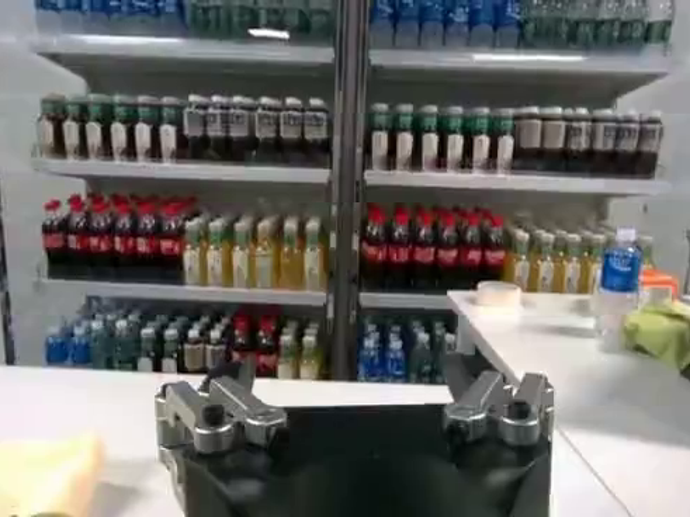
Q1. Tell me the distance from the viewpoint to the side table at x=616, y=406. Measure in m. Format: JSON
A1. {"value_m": 0.61}

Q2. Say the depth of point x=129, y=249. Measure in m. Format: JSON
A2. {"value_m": 1.40}

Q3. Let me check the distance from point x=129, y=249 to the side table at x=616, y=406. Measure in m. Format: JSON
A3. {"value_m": 1.30}

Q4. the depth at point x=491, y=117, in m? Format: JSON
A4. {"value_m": 1.37}

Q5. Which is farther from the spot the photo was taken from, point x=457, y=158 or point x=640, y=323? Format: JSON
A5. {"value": "point x=457, y=158"}

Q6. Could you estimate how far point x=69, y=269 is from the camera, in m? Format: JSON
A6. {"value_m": 1.43}

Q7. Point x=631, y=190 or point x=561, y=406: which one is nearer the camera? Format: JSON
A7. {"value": "point x=561, y=406"}

